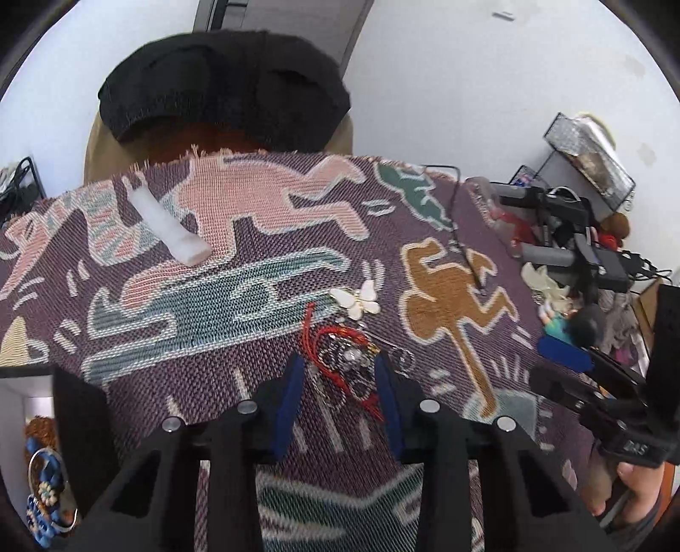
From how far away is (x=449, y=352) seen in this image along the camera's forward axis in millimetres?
208

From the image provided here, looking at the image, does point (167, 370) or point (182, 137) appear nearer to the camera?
point (167, 370)

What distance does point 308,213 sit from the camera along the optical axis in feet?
0.83

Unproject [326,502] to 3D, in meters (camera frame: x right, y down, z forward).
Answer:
(-0.008, 0.128, 0.119)

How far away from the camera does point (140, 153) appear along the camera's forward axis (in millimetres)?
270

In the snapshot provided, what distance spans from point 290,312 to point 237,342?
44 mm

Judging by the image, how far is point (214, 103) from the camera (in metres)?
0.31

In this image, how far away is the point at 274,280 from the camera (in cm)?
19.7

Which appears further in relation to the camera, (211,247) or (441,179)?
(441,179)

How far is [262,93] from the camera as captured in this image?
0.33 metres

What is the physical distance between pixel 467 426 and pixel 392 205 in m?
0.28

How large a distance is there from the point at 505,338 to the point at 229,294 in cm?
27.4

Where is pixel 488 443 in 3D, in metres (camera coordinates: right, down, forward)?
(0.047, 0.049, 0.063)

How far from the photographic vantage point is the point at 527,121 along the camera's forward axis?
521mm

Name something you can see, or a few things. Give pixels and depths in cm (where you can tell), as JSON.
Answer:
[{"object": "open box", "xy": [25, 384]}, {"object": "bench", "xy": [425, 237], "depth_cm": 28.7}, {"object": "white butterfly charm", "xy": [359, 299], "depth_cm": 20.4}]

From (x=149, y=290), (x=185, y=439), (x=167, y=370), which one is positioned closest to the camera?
(x=185, y=439)

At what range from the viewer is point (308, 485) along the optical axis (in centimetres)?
12.3

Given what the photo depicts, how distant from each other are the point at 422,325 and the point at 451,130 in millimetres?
914
